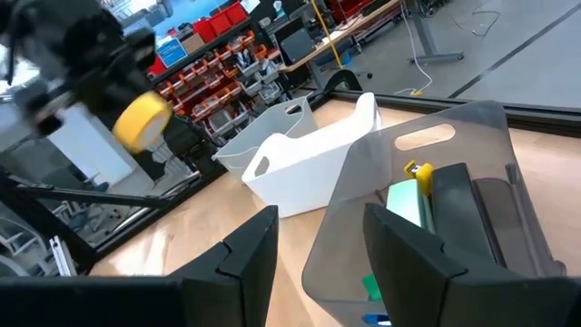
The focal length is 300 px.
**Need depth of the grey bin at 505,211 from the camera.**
24.5 centimeters.

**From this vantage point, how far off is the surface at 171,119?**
67.4 centimeters.

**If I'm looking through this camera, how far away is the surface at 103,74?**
32.9 centimeters.

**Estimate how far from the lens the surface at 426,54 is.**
298.5 centimeters.

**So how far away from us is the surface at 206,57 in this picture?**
215.6 centimeters.

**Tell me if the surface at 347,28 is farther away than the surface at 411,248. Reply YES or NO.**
YES.

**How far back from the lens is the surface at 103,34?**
33.6 centimeters.

